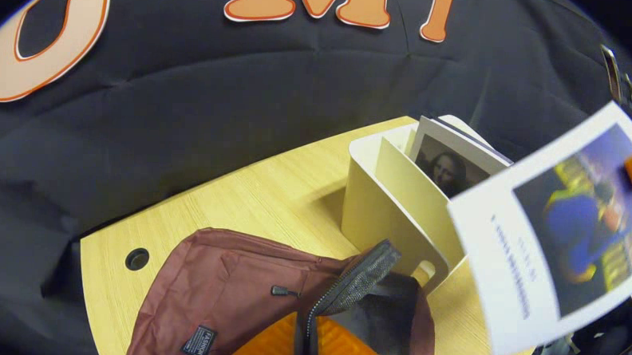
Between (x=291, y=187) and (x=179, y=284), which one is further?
(x=291, y=187)

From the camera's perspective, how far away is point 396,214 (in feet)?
1.055

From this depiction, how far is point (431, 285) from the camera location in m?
0.301

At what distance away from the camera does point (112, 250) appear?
1.205ft

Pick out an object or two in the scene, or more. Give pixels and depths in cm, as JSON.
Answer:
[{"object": "desk", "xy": [268, 195], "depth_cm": 53.3}, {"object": "schoolbag", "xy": [221, 307], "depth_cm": 26.0}]

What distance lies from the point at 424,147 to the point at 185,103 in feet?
1.296

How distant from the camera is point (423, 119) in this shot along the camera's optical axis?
36.5 centimetres

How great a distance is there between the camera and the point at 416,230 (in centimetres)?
29.2

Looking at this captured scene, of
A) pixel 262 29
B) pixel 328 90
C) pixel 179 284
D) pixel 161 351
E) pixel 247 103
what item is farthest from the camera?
pixel 328 90

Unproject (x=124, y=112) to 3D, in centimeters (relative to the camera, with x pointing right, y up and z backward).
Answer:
(-28.8, 12.9, -30.2)

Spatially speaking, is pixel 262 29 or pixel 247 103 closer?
pixel 262 29

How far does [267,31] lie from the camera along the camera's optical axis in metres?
0.356

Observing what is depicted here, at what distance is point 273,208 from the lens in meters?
0.506

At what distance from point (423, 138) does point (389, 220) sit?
0.163 m

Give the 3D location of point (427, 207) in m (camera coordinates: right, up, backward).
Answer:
(0.177, -0.049, -0.376)

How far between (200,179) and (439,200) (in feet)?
1.530

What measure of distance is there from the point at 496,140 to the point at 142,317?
1.365 m

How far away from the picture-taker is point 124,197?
39.9cm
